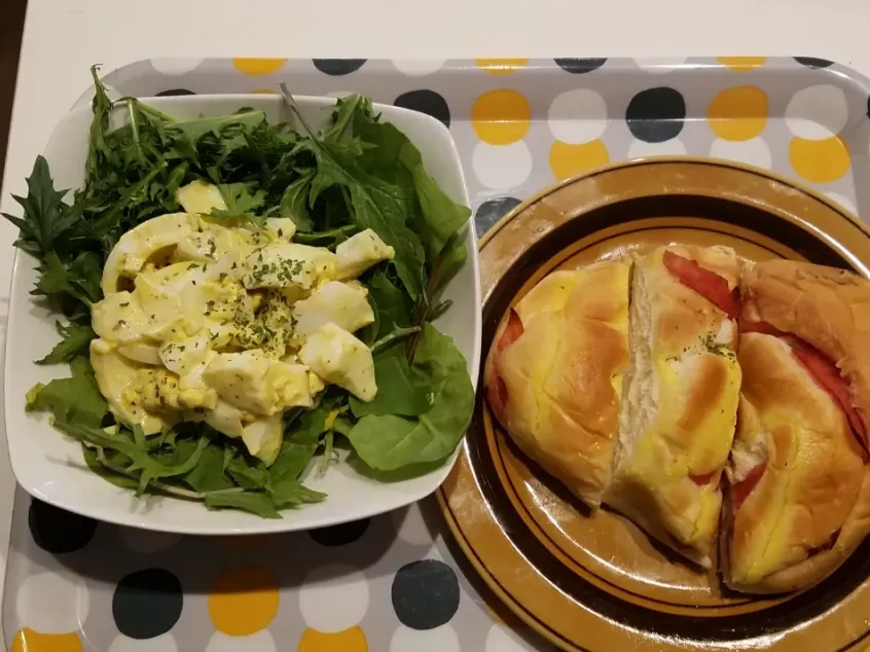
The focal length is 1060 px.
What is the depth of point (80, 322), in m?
0.439
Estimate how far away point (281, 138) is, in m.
0.447
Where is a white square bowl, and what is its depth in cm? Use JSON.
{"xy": [170, 514], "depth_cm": 41.3}
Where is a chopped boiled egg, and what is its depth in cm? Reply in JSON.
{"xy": [230, 323], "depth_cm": 42.3}
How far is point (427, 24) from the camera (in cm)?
56.7
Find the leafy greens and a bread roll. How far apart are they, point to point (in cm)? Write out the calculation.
Leafy greens: at (252, 192), depth ≈ 45.2 cm
Bread roll: at (811, 424), depth ≈ 43.8 cm
Difference in the image plane ≈ 25.3 cm
Depth difference = 45.2 - 43.8 = 1.4 cm
Total distance = sqrt(difference in the image plane^2 + depth difference^2) = sqrt(25.3^2 + 1.4^2) = 25.3 cm
